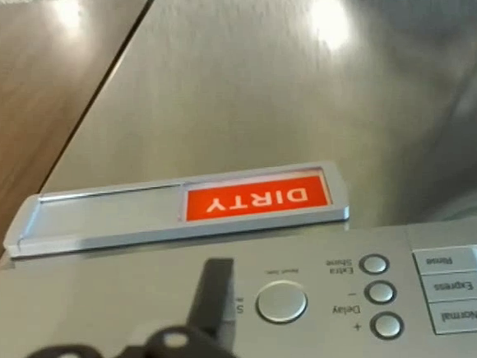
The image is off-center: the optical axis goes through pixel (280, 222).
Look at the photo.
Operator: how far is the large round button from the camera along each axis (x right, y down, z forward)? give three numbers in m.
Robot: (0.001, 0.034, 0.250)
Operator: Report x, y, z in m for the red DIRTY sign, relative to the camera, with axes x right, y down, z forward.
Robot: (-0.012, -0.013, 0.325)
